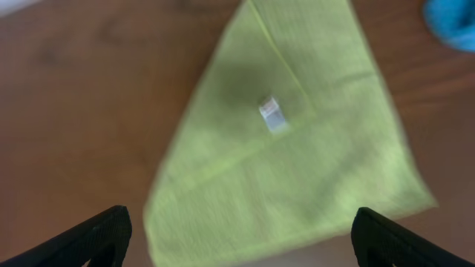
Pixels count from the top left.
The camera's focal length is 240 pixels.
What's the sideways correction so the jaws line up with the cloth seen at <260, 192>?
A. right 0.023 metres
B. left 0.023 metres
A
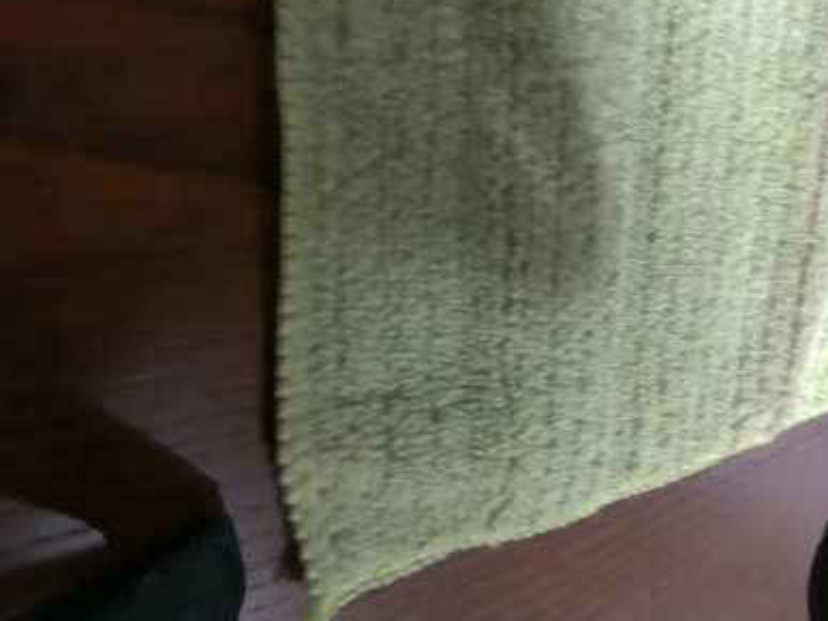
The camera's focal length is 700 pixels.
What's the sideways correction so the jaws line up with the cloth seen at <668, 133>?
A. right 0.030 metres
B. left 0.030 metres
A
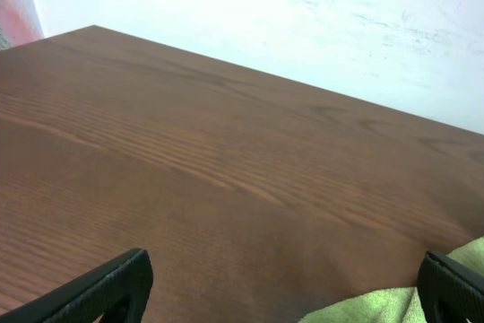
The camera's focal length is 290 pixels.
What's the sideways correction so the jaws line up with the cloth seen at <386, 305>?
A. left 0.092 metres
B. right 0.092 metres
B
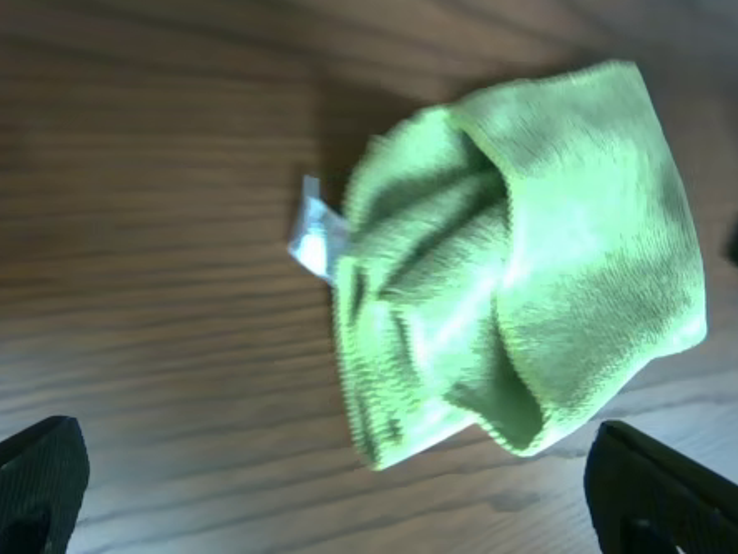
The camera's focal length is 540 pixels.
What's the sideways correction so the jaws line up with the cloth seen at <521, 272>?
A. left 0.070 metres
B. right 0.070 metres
B
